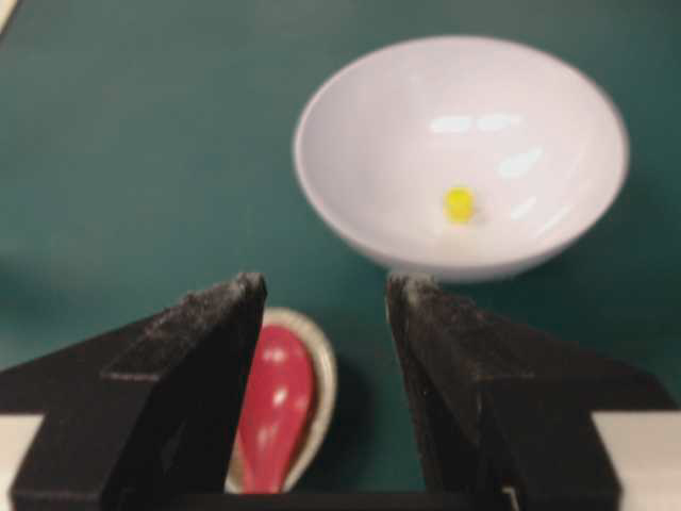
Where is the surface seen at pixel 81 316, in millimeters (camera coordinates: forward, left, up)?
(365, 135, -27)

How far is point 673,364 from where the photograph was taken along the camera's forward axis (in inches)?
12.57

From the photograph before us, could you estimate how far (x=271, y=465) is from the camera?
0.281 meters

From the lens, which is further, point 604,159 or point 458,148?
point 458,148

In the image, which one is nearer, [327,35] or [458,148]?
[458,148]

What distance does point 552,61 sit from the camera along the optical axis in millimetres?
351

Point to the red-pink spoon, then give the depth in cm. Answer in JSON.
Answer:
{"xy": [273, 405], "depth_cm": 29.8}

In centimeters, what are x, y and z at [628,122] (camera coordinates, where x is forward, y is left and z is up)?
(41.8, -17.6, 8.6)

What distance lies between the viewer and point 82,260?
15.32 inches

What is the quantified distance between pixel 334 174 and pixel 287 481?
0.152 metres

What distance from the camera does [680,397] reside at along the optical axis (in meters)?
0.311

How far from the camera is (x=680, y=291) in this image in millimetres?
343

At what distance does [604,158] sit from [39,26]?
0.440m

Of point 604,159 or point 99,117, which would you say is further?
point 99,117

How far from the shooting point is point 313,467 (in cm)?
30.4

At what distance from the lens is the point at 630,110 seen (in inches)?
16.70

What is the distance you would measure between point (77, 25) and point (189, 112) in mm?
153

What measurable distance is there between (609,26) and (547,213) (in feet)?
0.688

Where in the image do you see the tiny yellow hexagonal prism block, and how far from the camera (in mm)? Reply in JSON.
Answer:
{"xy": [458, 203], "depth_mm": 358}

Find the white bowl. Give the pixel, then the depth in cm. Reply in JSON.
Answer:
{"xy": [460, 154], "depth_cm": 38.8}
